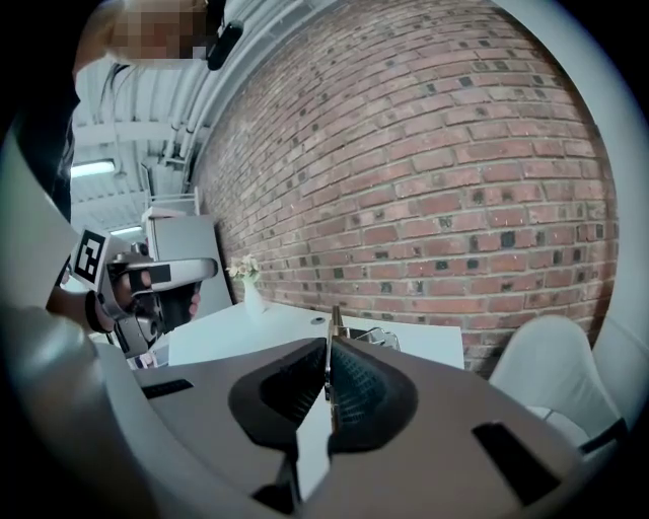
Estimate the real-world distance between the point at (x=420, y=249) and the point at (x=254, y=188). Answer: 931 millimeters
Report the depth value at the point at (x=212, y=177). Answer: 1290 millimeters
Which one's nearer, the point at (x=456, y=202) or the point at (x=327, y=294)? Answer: the point at (x=456, y=202)
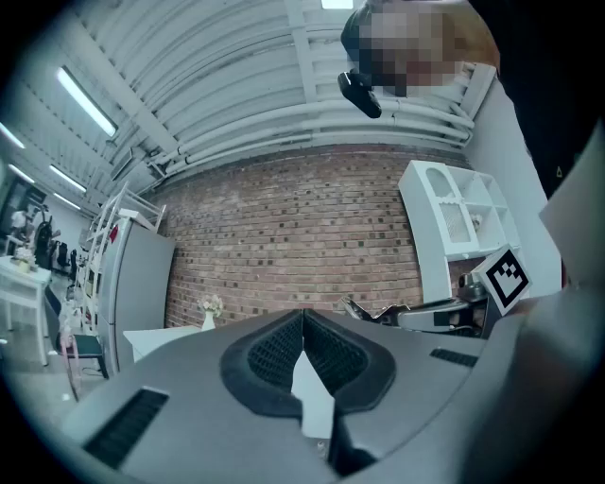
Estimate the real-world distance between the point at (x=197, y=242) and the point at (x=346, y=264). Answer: 1439 millimeters
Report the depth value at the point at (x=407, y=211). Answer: 937 millimeters
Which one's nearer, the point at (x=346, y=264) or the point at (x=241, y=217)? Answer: the point at (x=346, y=264)
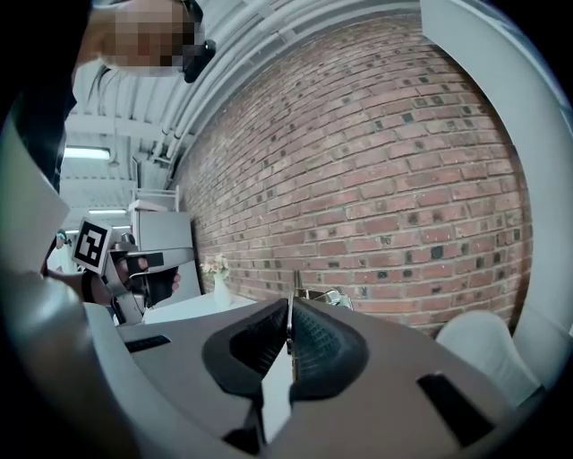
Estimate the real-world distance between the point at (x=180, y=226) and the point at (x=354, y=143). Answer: 1589 millimeters
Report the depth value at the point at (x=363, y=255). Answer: 449 millimeters
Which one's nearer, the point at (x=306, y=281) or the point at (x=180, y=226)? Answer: the point at (x=306, y=281)
